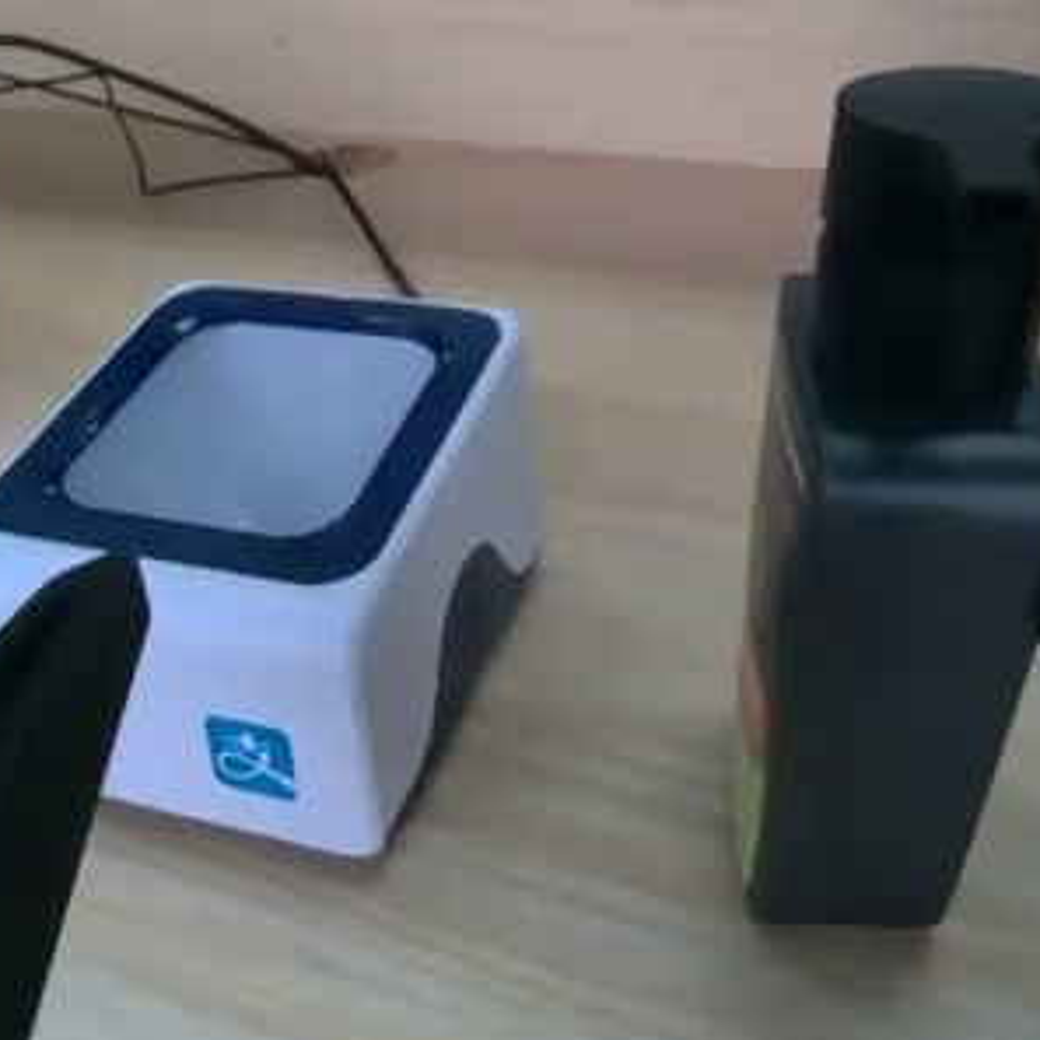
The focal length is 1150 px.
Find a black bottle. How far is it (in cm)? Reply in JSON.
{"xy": [919, 449], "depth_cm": 14.8}
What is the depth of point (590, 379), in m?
0.368
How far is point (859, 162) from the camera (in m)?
0.139
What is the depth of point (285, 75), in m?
0.553
